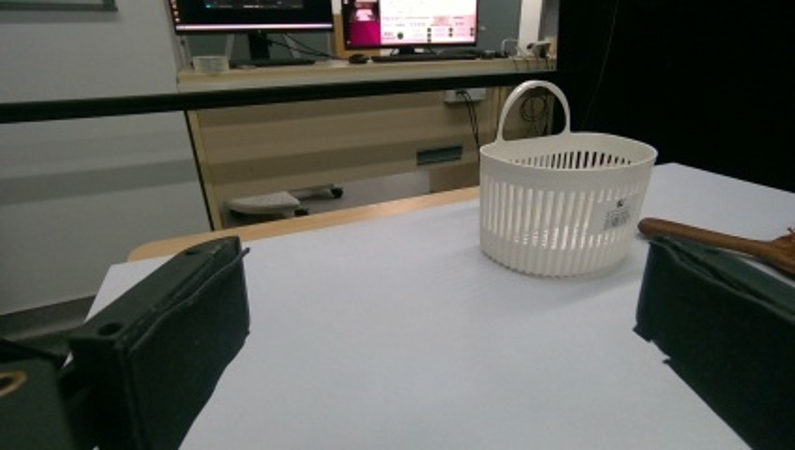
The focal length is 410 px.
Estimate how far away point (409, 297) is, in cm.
33.8
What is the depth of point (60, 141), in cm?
113.9
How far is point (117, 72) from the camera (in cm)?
112.6
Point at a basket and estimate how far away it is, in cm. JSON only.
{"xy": [565, 182], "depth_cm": 31.6}
